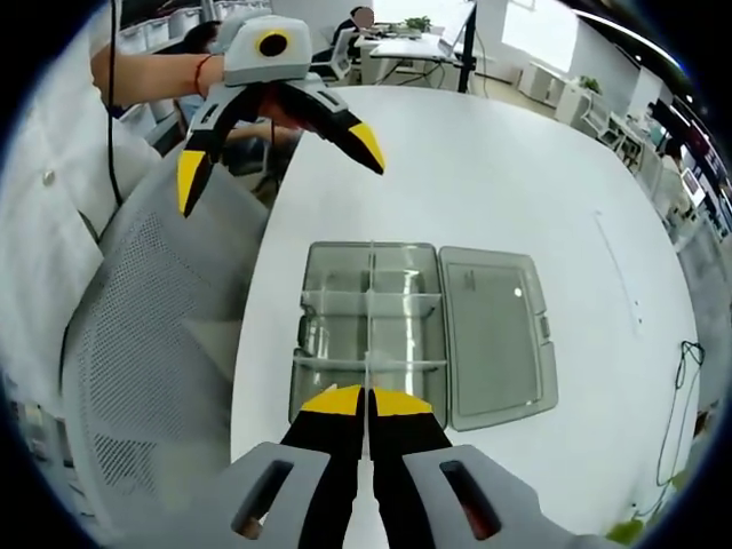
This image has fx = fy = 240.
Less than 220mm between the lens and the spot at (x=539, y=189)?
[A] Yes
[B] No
B

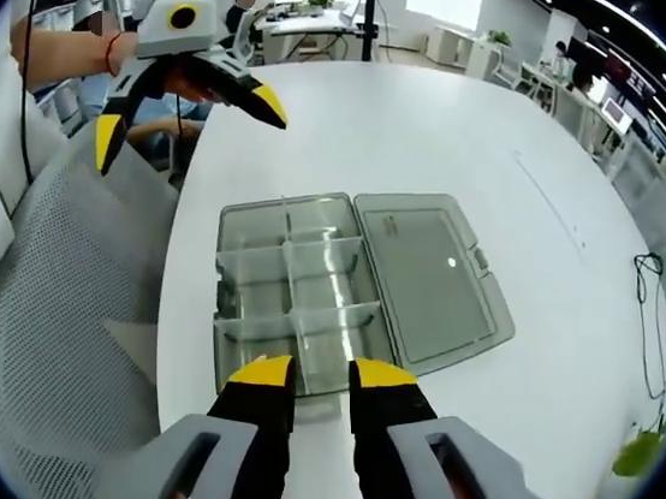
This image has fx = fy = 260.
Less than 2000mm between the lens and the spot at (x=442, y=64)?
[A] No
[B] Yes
A

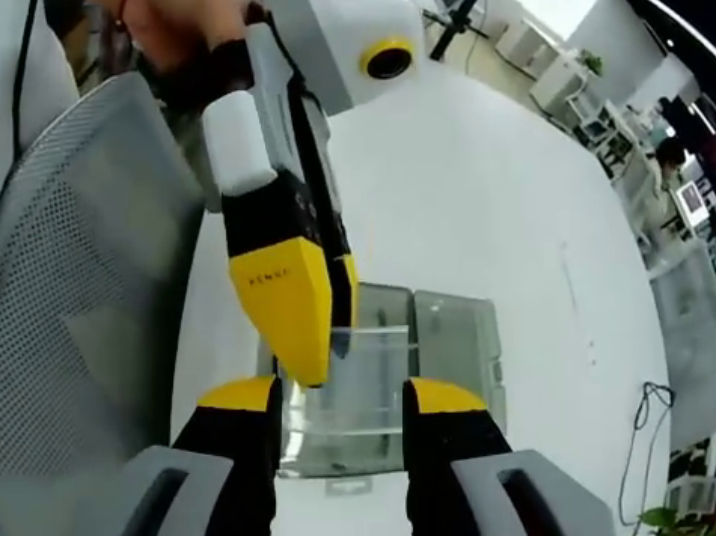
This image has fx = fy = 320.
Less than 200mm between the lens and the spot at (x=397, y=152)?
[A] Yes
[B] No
B

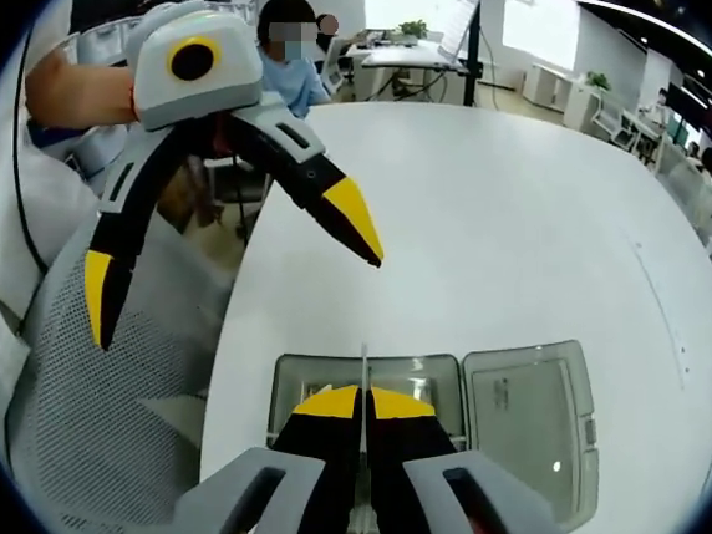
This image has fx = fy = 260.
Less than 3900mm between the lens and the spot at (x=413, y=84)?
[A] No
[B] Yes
B

